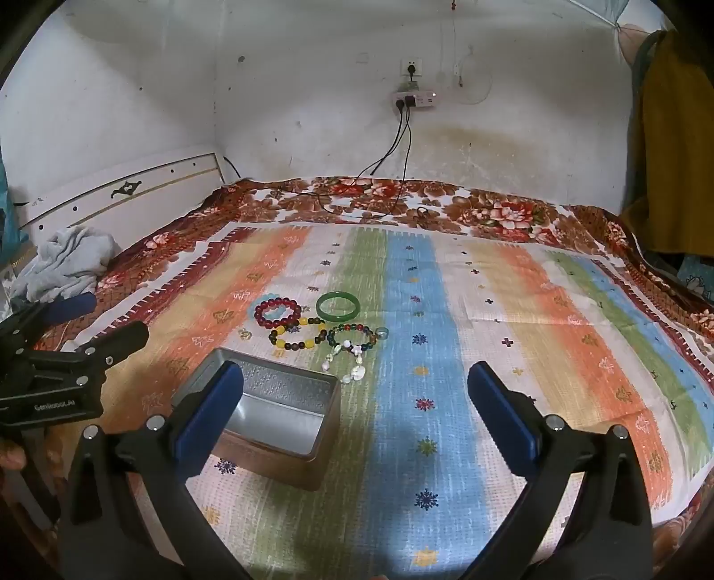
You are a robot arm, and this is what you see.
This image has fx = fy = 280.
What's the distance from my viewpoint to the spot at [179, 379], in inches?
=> 11.4 in
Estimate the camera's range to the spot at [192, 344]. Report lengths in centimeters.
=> 35.4 cm
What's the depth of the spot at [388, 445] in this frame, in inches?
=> 9.6 in
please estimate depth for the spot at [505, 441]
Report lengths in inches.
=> 2.8 in
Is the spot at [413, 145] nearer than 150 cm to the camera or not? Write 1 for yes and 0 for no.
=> 1
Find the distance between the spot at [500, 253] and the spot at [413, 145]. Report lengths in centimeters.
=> 64.1 cm
